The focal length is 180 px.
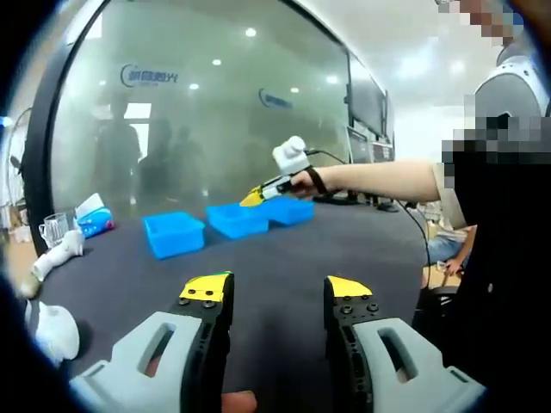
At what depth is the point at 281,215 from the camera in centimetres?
53.7

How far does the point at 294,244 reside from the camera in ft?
1.269

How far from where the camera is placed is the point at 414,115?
78.75 inches

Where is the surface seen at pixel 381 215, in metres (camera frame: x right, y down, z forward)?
(0.384, 0.061, 0.623)

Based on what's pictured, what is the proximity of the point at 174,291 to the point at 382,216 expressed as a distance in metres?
0.666

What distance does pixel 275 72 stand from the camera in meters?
0.815

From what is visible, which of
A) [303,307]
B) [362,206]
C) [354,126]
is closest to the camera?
[303,307]

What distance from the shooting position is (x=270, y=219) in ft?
1.896

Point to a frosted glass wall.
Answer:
(215,120)

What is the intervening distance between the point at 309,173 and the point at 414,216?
0.521m

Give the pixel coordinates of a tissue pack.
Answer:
(93, 219)

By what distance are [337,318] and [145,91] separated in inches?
29.66

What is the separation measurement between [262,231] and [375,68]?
300.4cm

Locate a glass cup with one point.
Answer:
[50,231]

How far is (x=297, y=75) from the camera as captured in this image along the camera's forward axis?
0.931 metres

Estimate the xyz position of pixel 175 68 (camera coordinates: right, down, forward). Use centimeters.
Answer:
(-40.6, -50.2, 47.4)

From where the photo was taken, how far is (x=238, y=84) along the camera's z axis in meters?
0.686

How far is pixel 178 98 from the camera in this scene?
0.523 m

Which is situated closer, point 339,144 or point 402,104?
point 339,144

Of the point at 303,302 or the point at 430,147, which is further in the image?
the point at 430,147
